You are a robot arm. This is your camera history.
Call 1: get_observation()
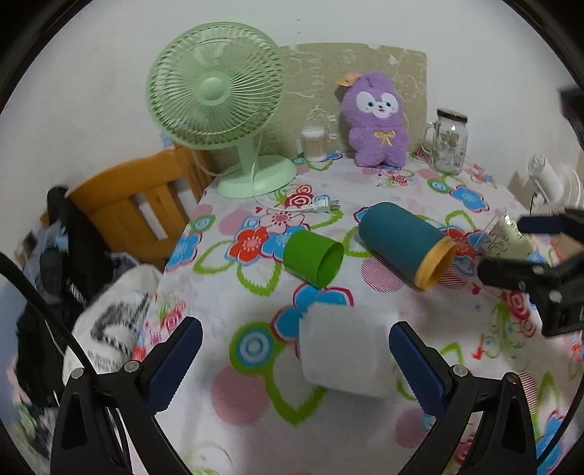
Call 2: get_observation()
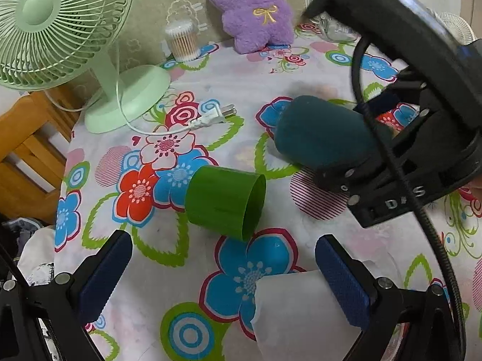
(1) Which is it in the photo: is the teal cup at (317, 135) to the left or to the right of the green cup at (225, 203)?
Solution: right
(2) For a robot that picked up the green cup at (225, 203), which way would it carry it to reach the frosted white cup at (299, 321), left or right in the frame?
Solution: right
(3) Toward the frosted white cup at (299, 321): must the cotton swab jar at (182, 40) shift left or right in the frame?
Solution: right
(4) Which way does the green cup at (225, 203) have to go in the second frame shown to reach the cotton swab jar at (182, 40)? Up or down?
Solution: up
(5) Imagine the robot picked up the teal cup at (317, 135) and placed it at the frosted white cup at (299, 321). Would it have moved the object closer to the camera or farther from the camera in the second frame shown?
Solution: closer
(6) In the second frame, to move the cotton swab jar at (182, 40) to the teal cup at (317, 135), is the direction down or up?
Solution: down
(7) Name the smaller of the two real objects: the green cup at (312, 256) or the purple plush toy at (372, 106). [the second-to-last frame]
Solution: the green cup
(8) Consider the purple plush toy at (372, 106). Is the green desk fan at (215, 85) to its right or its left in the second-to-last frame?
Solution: left
